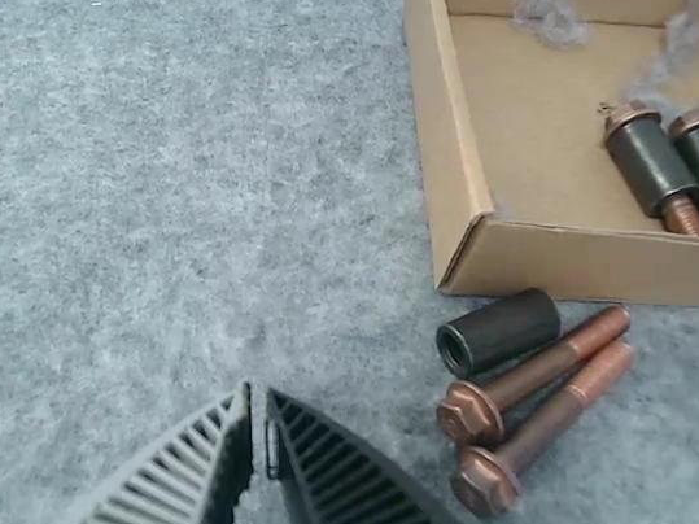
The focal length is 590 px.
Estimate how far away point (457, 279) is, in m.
0.19
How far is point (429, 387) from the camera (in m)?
0.18
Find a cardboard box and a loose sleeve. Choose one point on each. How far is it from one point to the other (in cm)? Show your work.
Cardboard box: at (580, 260), depth ≈ 17.9 cm
Loose sleeve: at (497, 331), depth ≈ 17.3 cm
Offset in the image plane ≈ 3.4 cm
Depth offset = 17.9 - 17.3 = 0.6 cm
Total distance = √(offset in the image plane² + depth offset²) = √(3.4² + 0.6²) = 3.5 cm
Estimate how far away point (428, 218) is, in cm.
21.4
